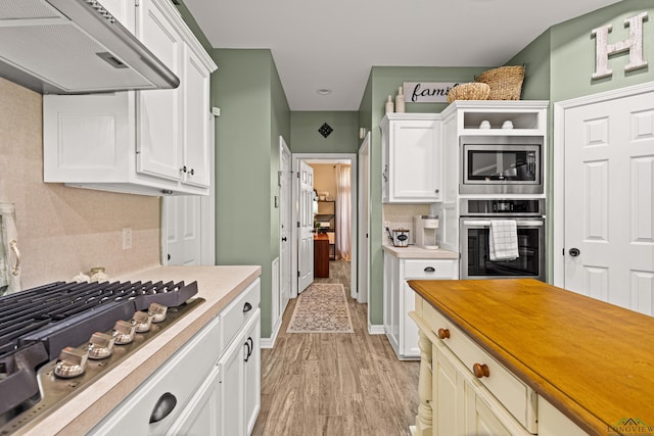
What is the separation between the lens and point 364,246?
15.6 feet

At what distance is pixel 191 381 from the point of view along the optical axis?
1.04 meters

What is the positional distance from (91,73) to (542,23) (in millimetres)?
3322

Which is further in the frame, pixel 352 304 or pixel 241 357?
pixel 352 304

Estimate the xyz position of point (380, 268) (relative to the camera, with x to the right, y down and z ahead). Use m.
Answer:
(0.57, 0.53, 3.60)

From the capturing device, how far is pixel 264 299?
10.6 ft

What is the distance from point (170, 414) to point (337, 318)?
333cm

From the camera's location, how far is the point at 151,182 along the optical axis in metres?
1.43

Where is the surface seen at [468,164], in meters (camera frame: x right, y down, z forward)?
(1.22, -0.46, 2.93)

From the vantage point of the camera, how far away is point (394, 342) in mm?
3143

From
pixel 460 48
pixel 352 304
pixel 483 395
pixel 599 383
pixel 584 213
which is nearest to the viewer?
pixel 599 383

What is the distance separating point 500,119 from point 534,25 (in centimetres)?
79

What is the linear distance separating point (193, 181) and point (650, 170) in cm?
306

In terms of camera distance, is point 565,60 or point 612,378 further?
point 565,60

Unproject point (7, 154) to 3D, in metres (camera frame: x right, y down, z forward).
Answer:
(-1.06, -0.21, 1.13)

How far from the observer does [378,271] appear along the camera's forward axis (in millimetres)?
3602

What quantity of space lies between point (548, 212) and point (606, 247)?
48cm

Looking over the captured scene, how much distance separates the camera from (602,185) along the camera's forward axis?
262cm

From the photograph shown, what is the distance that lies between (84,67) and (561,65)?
336 centimetres

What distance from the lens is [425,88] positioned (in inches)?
140

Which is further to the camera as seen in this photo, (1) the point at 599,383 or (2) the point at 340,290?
(2) the point at 340,290

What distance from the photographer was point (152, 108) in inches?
55.5

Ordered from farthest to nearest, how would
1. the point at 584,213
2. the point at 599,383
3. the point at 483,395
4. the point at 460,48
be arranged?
the point at 460,48
the point at 584,213
the point at 483,395
the point at 599,383
